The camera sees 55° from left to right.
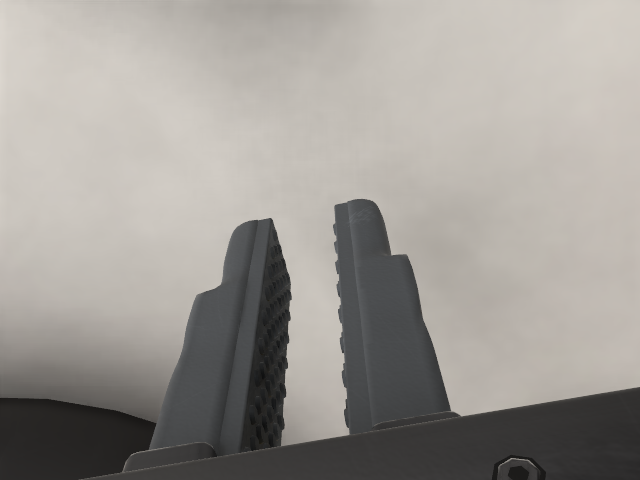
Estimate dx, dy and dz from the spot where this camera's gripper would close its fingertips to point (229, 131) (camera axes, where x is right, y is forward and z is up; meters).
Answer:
(-0.024, 0.026, 0.033)

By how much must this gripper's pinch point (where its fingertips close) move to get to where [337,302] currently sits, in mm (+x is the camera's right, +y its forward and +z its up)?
(8, 54, -20)

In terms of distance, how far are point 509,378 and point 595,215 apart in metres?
0.068

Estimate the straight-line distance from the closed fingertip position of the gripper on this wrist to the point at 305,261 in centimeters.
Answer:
4.7

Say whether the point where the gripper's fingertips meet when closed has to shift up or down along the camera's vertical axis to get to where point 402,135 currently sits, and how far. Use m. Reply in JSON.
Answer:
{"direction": "up", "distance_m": 0.032}

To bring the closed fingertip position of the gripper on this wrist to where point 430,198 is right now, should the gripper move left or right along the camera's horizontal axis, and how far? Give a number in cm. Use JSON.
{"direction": "right", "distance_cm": 3.6}

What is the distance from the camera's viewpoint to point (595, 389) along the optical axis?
0.224 m

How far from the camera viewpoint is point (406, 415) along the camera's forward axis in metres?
0.082

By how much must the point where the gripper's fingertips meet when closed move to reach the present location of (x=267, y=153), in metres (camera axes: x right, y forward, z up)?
(-0.014, 0.029, 0.027)

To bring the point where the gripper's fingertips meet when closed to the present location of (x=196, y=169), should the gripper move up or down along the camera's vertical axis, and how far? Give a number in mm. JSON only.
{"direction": "up", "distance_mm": 22}

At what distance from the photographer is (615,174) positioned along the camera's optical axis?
0.607 feet

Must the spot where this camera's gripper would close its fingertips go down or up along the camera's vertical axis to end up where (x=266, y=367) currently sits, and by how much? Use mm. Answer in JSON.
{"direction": "down", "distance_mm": 22}

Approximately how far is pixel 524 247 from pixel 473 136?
0.042 m

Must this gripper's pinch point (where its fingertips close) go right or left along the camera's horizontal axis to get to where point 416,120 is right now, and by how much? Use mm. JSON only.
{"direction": "right", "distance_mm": 30}

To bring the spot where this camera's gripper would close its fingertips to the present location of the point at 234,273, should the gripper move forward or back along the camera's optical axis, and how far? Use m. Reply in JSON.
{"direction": "back", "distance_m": 0.025}

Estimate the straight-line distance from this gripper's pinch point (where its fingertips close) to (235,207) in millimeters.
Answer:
46

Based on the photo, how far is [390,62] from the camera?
170mm

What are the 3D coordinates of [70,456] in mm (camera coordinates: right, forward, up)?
(-82, 200, -71)

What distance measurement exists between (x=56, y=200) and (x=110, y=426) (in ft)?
0.279

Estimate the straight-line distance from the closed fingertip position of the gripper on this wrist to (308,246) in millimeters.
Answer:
44
